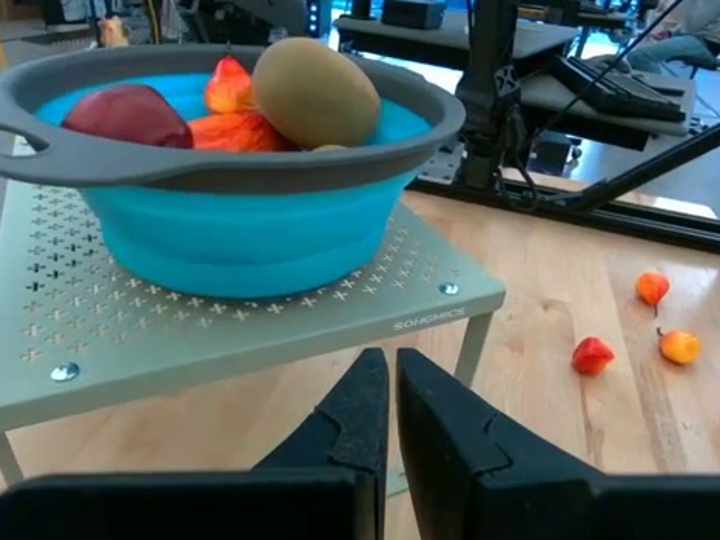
The front-to-back separation from the point at [241, 466] back to the point at [526, 414] is 6.7 centimeters.
Along the camera's viewing axis, the dark-red ball @ [130, 114] is 17.8 centimeters out.
The estimated distance from the point at [119, 286] to the dark-red ball @ [130, 114] is 8.0 centimeters.
The range from the camera to the point at [282, 332] is 20.7 centimeters.
Going straight from the point at [432, 253] to the point at [241, 466] covers 18.7 centimeters.
